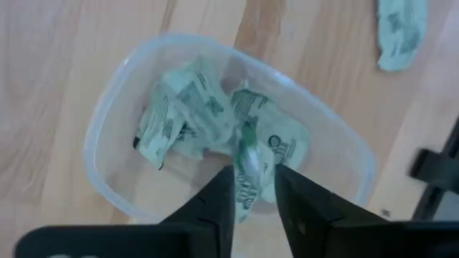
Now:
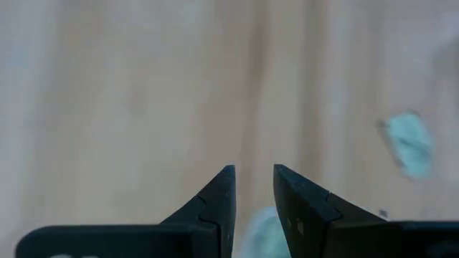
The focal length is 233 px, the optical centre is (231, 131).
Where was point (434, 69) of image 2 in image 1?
out of view
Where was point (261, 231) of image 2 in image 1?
[185, 85]
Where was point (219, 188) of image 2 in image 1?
on the gripper
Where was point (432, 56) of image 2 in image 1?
out of view
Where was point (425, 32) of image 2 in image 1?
out of view
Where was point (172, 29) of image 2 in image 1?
out of view
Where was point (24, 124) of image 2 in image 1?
out of view
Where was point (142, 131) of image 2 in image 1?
out of view
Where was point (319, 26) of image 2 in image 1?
out of view
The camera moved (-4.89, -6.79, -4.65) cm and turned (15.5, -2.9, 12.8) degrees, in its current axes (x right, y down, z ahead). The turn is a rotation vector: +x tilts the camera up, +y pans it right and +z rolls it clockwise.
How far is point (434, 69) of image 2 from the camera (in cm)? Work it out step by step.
Match in image 1: out of view, so can't triangulate
Depth ~ 23.0 cm
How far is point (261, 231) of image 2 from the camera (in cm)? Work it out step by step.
Match in image 1: (185, 85)
Lens distortion: small
Without the rotation = (185, 85) rotated by (-15.5, 2.9, -12.8) degrees = (196, 158)
Parallax in y = 158 - 231 = -73 px
Pixels from centre = 158 - 131 = 27 px
Depth = (focal length * move down - pixels from centre * move ahead) / parallax = (233 * (-6.79) - 27 * (-4.65)) / (-73) = (-1582.07 - (-125.55)) / (-73) = -1456.52 / (-73) = 20.0 cm
